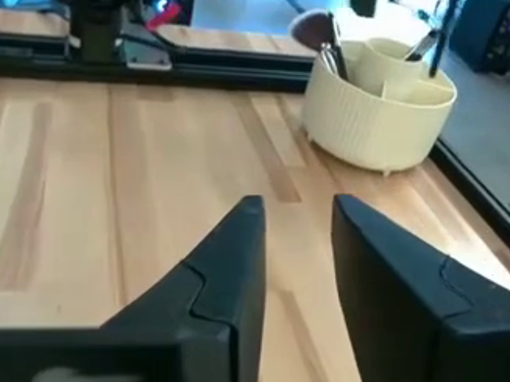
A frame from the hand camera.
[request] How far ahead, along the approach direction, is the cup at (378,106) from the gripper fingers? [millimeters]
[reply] 360 mm
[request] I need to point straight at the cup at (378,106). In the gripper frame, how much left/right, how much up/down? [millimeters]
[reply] right by 101 mm and down by 88 mm
